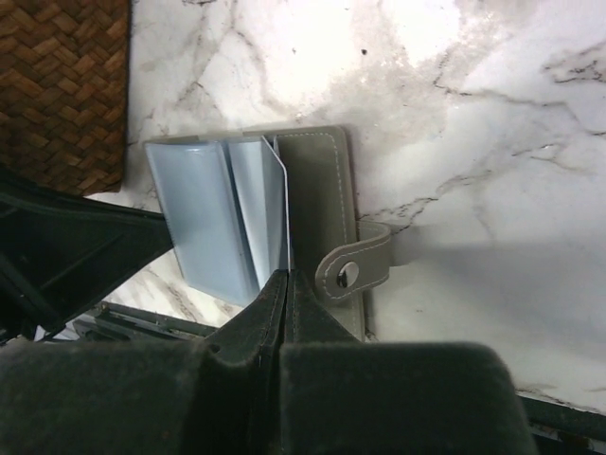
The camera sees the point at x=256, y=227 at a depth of 17.2 centimeters.
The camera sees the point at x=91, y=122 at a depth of 23.9 centimeters.
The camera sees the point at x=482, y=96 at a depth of 11.5 centimeters.
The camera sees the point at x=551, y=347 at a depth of 12.8 centimeters.
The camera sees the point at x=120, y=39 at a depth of 21.6 centimeters.
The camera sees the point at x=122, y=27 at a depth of 21.2 centimeters.
